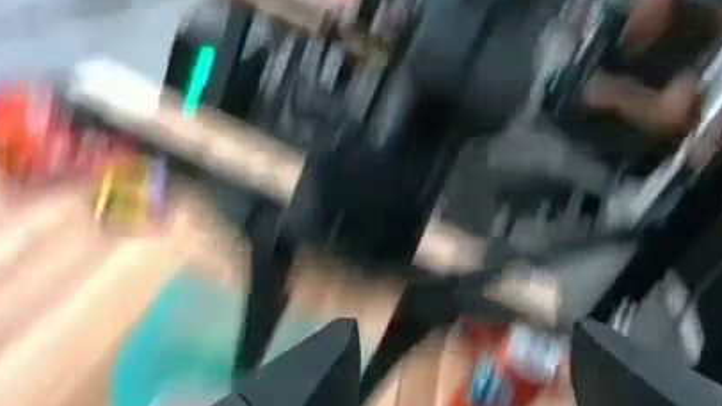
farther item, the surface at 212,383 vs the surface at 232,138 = surface at 232,138
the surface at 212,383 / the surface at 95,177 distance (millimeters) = 299
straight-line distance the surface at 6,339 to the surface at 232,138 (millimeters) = 455
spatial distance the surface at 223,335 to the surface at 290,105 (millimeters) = 2374
